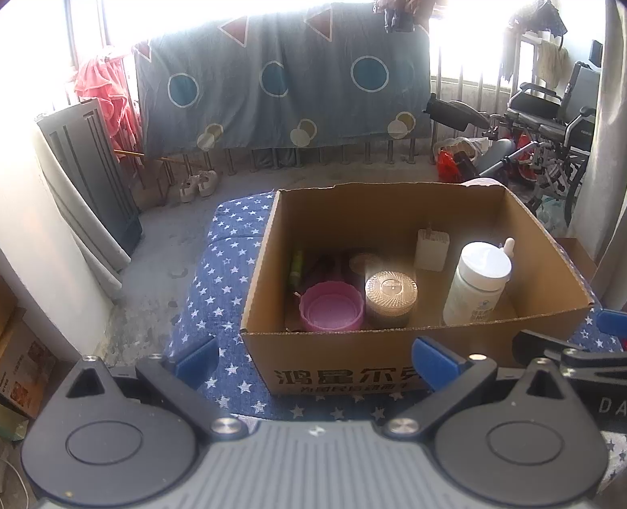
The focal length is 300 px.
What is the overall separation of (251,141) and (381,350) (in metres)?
1.837

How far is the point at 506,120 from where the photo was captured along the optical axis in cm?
129.9

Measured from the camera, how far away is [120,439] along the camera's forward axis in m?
0.046

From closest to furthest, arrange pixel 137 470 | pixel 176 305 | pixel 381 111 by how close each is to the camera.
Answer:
pixel 137 470, pixel 176 305, pixel 381 111

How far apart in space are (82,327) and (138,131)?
1.485m

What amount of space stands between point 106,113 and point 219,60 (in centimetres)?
83.7

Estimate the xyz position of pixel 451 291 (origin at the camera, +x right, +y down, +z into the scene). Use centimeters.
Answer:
(14.4, 3.7, 28.9)

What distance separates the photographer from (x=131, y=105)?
5.274 feet

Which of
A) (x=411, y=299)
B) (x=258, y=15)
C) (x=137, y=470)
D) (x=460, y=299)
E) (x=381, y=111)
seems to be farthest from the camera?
(x=381, y=111)

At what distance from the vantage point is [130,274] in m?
1.247

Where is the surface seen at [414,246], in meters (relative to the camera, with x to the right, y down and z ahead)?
(0.146, -0.012, 0.419)

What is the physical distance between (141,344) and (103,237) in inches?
18.41

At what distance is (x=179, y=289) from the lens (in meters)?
1.153

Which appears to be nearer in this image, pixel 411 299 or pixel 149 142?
pixel 411 299

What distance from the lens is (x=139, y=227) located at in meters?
1.437

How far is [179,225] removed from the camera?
60.90 inches

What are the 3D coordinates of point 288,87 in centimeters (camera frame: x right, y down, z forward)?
(-14.9, -100.1, 159.3)

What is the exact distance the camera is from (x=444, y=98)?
163.2 centimetres

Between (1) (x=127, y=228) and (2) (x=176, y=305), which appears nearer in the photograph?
(2) (x=176, y=305)

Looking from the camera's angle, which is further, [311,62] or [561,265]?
[311,62]

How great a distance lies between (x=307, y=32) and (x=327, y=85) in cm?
36.0

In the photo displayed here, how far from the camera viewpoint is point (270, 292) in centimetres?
29.5

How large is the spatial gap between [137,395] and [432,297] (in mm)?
361
